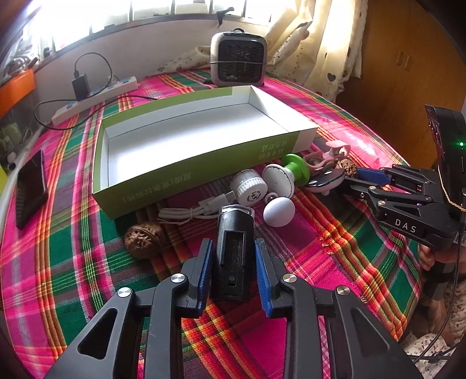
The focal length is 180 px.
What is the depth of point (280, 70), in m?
0.672
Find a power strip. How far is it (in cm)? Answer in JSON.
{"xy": [128, 84], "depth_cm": 32.4}
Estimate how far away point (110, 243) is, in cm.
12.0
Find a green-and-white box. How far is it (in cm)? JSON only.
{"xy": [156, 150], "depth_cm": 18.8}
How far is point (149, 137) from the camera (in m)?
0.203
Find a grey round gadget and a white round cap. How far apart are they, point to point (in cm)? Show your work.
Grey round gadget: at (248, 186), depth ≈ 13.4 cm
White round cap: at (279, 212), depth ≈ 13.0 cm
Gap across the image ≈ 3.0 cm
Depth gap = 13.4 - 13.0 = 0.4 cm
Straight-line distance = sqrt(gap across the image^2 + depth gap^2) = sqrt(3.0^2 + 0.4^2) = 3.0 cm
